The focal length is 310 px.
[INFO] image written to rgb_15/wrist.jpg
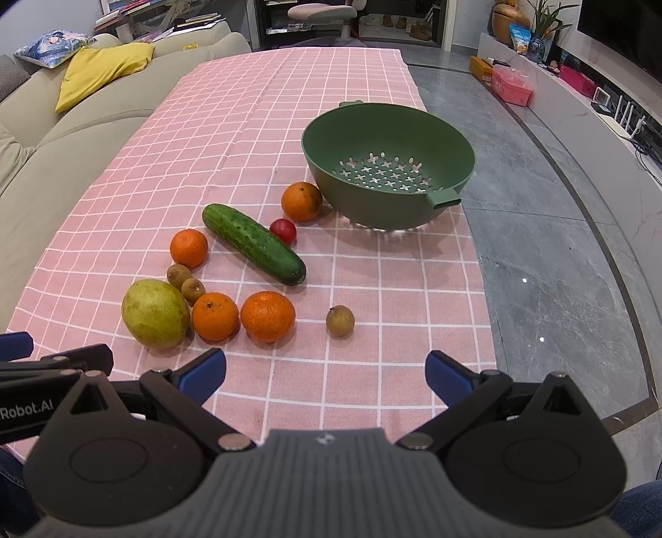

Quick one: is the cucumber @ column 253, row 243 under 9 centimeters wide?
Yes
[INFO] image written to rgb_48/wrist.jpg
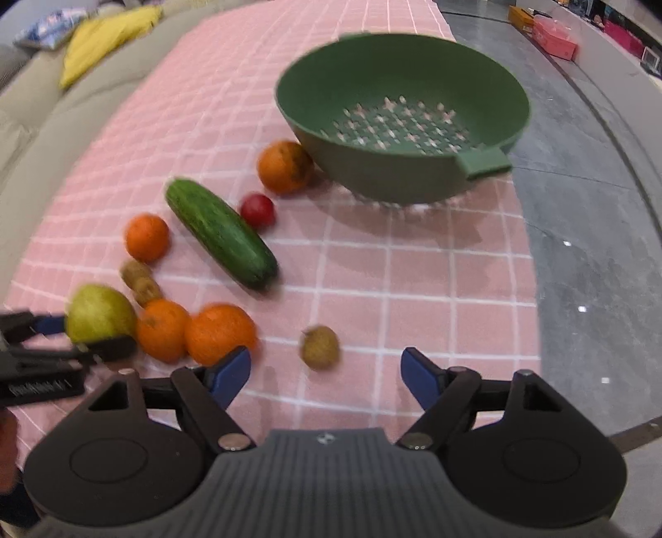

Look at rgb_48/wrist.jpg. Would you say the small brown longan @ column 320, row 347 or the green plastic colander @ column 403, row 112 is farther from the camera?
The green plastic colander
